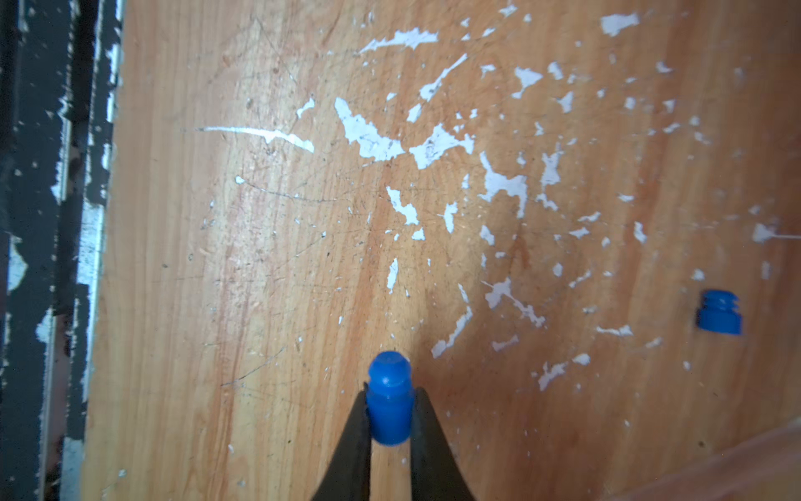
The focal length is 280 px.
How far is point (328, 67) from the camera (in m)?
0.133
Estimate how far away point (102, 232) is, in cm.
13.3
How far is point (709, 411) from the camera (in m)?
0.170
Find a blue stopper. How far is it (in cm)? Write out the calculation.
Location: (390, 392)
Edges: (366, 398), (413, 398)
Apparent span = 413 - 366 = 47 px
Real span ≈ 1.4 cm
Depth = focal length · real span / apparent span = 280 · 1.4 / 47 = 8.3 cm
